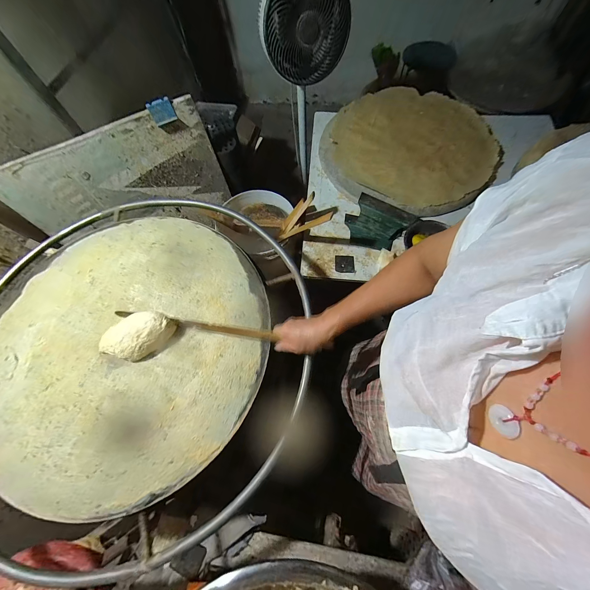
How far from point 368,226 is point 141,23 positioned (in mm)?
1468

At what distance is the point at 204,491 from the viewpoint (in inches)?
39.79

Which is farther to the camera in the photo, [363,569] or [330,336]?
[363,569]

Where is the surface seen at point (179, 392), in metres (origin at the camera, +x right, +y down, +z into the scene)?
(-0.231, 0.195, 0.516)

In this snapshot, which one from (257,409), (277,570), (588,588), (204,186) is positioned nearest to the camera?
(588,588)

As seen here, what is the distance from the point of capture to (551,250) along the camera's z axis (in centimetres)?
18.6

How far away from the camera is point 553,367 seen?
0.580ft

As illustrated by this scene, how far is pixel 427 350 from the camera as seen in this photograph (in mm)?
250

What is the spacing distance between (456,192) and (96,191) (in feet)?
3.884

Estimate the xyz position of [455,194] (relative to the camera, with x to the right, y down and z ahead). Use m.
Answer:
(0.546, -0.342, 0.880)

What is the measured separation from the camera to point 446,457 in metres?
0.226

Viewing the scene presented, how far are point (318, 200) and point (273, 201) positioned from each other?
17.6 centimetres

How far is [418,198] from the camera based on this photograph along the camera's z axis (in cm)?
90.2

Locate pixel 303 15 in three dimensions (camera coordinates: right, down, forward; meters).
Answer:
(0.027, -0.887, 0.819)

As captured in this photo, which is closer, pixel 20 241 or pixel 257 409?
pixel 20 241

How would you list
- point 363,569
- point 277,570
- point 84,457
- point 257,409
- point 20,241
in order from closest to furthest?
point 277,570 < point 84,457 < point 363,569 < point 20,241 < point 257,409

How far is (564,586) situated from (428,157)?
1.091 m

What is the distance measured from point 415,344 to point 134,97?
5.805ft

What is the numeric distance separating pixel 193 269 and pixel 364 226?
0.551 meters

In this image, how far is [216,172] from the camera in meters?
0.964

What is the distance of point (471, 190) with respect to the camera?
2.850 feet

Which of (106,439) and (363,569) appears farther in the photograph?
(363,569)

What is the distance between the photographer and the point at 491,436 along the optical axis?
21.3 cm
